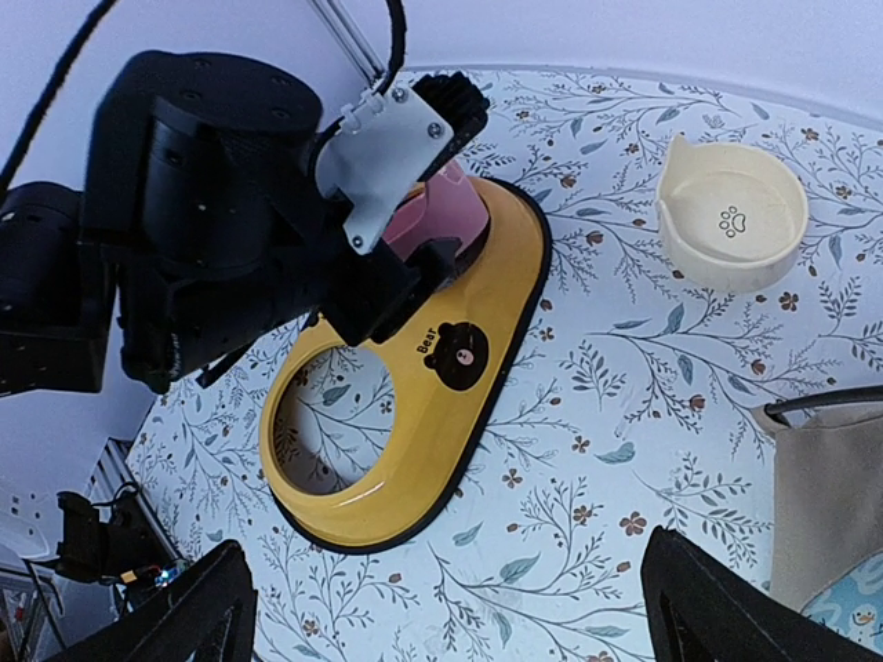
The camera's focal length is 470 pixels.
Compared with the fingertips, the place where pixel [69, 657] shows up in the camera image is lower.
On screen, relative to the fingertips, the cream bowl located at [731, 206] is higher.
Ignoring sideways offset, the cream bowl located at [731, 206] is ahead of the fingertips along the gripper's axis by 11 in.
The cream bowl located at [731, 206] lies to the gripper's right.
